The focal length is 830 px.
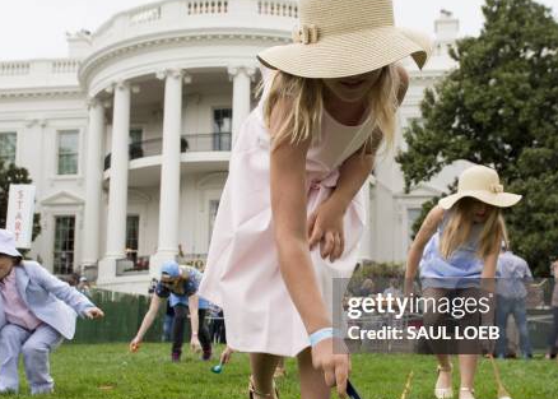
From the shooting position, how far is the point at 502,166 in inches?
1131

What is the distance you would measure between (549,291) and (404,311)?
850 centimetres

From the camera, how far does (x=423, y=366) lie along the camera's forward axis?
994 centimetres

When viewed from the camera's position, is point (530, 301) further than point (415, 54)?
Yes

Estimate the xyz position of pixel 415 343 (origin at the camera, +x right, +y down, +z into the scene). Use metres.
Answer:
(1.15, 1.21, 6.96)

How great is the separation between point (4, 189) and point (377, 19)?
3385 centimetres

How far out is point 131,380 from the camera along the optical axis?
7.23 meters

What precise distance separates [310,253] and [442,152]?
26697 mm

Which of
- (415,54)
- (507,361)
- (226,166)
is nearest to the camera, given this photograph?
(415,54)

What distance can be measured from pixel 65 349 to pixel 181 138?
21.1 metres

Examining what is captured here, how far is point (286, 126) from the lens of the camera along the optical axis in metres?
2.88

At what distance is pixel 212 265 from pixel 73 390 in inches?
133

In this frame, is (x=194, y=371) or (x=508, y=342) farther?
(x=508, y=342)

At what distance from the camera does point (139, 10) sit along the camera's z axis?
35419 mm

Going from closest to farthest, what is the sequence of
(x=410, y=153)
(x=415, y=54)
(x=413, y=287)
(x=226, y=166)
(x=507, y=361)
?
(x=415, y=54), (x=413, y=287), (x=507, y=361), (x=410, y=153), (x=226, y=166)

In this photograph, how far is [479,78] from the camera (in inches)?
1134

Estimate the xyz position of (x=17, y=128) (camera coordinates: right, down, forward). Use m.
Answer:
(-13.11, -3.57, 41.40)

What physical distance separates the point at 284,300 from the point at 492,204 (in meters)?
3.00

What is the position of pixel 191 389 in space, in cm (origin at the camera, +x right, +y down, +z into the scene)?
(-69, 150, 651)

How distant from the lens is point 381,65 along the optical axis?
2.62 metres

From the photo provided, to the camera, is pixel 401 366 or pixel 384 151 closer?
pixel 384 151

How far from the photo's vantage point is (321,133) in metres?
3.15

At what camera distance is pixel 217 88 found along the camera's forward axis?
37.2m
